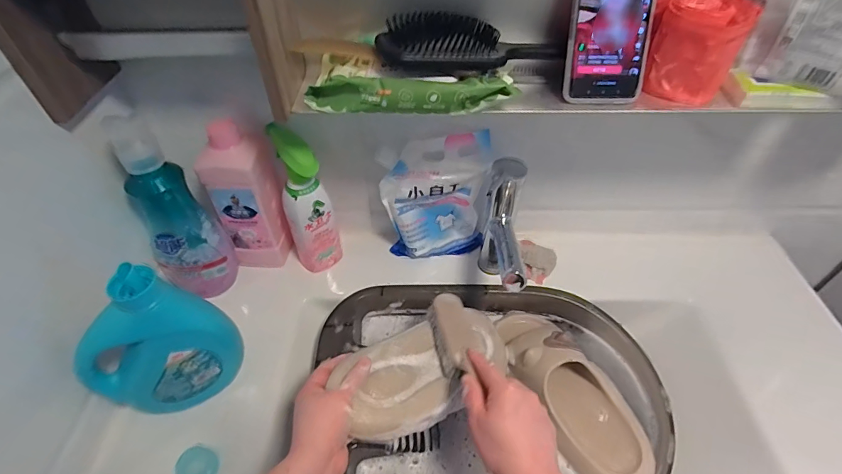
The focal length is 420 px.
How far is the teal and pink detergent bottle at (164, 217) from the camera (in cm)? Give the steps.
Endpoints: (102, 119), (221, 294)
True span ≈ 28.2 cm
Span in pixels = √((221 − 102)² + (294 − 119)²) = 212 px
Depth = focal length × true span ÷ span in pixels = 420 × 28.2 ÷ 212 = 55.9 cm
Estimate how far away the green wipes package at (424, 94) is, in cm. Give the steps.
Endpoints: (306, 89), (519, 92)
True span ≈ 21.9 cm
Span in pixels = √((519 − 306)² + (92 − 89)²) = 213 px
Depth = focal length × true span ÷ span in pixels = 420 × 21.9 ÷ 213 = 43.2 cm
